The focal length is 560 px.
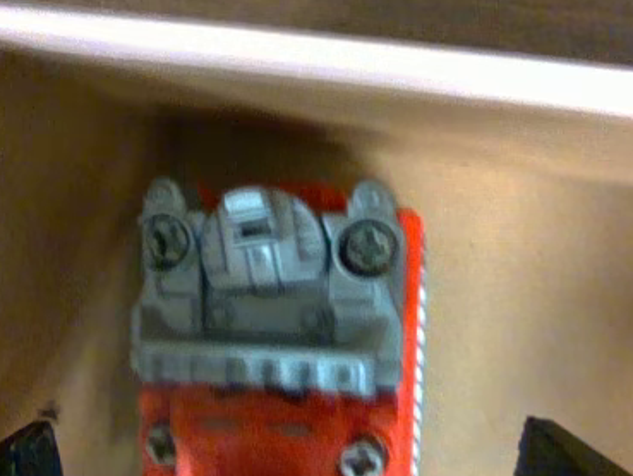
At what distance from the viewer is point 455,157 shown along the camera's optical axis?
161 mm

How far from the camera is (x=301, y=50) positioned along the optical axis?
0.228 ft

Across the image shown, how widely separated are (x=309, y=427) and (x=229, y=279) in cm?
3.2

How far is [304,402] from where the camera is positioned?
0.343 feet

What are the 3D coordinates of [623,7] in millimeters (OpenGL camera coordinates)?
(83, 62, -158)

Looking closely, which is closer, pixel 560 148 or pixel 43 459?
pixel 43 459

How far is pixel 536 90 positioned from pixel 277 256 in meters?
0.056

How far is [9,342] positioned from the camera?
0.098 m

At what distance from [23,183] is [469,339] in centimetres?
12.6

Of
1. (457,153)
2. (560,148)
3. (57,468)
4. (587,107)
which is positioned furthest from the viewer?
(457,153)

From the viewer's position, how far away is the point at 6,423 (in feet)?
0.328

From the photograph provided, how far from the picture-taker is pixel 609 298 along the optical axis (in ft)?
0.528

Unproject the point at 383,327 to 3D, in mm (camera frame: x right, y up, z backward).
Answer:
(13, -17, -108)

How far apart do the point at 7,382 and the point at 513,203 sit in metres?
0.135

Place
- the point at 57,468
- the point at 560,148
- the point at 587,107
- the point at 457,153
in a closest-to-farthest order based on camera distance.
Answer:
the point at 587,107 < the point at 57,468 < the point at 560,148 < the point at 457,153

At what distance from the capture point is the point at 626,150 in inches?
4.19

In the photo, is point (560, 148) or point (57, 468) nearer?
point (57, 468)

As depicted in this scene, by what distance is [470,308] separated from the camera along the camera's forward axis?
16.5cm

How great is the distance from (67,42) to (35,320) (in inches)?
2.28

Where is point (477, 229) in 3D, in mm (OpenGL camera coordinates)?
(46, 2, -163)

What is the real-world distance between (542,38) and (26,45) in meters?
0.136

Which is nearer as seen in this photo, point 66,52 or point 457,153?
point 66,52

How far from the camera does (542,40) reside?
0.525 ft
